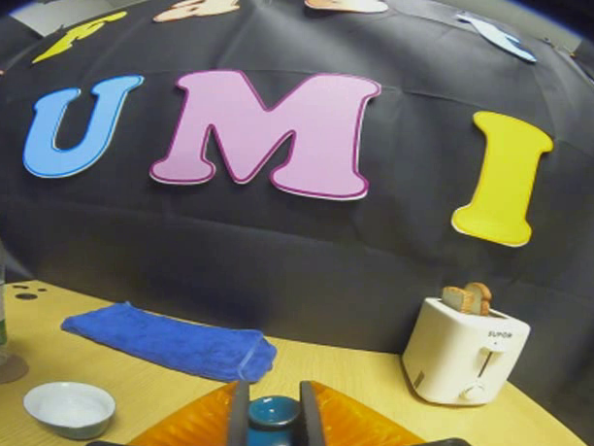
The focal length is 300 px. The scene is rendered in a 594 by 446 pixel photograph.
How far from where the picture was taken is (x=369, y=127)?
0.457 metres

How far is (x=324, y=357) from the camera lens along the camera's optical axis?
0.445 meters

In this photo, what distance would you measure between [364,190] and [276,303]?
0.264m

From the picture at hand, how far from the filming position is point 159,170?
0.483 metres

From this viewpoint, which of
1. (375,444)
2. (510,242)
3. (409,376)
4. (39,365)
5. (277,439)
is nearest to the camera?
(375,444)

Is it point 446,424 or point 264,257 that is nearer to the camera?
point 446,424

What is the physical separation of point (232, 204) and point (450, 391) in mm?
465

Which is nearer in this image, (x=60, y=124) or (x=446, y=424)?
(x=446, y=424)

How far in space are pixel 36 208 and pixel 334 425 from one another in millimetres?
811

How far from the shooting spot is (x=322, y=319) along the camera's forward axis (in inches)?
19.23

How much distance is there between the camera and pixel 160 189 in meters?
0.487

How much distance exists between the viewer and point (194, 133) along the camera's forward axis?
0.475m

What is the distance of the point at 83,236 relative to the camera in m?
0.506

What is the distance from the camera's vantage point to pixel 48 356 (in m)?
0.244

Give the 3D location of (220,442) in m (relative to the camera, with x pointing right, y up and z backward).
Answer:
(-0.023, -0.077, -0.065)

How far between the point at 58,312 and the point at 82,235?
0.196 metres

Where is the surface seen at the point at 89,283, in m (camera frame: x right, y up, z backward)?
(-0.460, -0.124, -0.520)

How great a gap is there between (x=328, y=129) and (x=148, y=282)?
0.454 metres

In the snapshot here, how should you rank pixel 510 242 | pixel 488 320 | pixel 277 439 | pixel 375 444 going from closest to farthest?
1. pixel 375 444
2. pixel 277 439
3. pixel 488 320
4. pixel 510 242

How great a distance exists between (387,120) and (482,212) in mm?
242

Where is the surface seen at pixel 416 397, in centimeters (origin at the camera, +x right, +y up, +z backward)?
(18.2, -26.6, -32.0)

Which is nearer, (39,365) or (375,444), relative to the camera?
(375,444)

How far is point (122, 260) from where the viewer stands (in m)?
0.506
